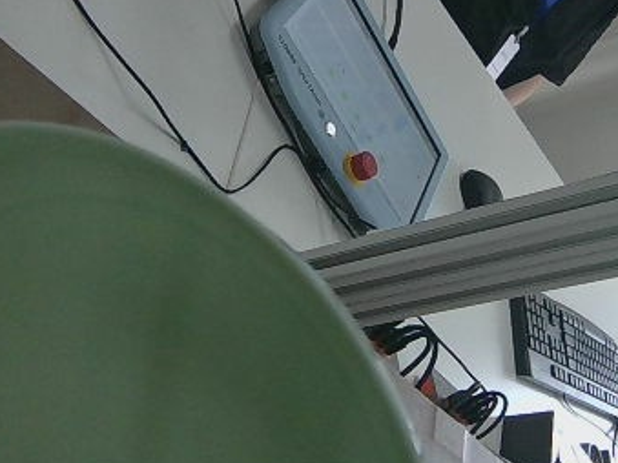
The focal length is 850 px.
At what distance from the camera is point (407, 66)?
1092 mm

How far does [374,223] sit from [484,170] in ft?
1.381

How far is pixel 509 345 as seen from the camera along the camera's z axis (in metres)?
1.173

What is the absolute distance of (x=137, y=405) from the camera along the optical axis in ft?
0.645

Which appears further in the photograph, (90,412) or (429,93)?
(429,93)

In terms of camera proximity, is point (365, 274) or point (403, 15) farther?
point (403, 15)

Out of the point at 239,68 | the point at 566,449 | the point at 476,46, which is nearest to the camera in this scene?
the point at 239,68

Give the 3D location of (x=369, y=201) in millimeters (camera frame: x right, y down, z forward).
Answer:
(62, -31, 875)

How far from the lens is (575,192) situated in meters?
0.460

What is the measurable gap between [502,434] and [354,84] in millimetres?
483

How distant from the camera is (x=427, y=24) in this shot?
118.7cm

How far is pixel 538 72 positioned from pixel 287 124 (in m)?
1.001

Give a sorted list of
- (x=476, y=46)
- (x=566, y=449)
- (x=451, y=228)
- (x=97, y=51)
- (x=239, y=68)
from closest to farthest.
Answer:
(x=451, y=228)
(x=97, y=51)
(x=239, y=68)
(x=566, y=449)
(x=476, y=46)

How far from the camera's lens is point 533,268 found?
1.603ft

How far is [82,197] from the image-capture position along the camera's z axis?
7.66 inches

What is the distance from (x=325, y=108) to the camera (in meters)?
0.850

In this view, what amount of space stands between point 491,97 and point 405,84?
0.381m

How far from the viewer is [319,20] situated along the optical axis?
0.880 meters

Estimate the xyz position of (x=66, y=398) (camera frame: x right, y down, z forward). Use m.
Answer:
(-0.054, 0.037, 0.201)

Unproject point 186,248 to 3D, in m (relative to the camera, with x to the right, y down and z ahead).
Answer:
(-0.026, 0.004, 0.189)

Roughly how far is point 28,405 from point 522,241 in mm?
326

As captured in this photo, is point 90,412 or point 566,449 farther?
point 566,449

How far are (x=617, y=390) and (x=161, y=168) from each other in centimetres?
142.9
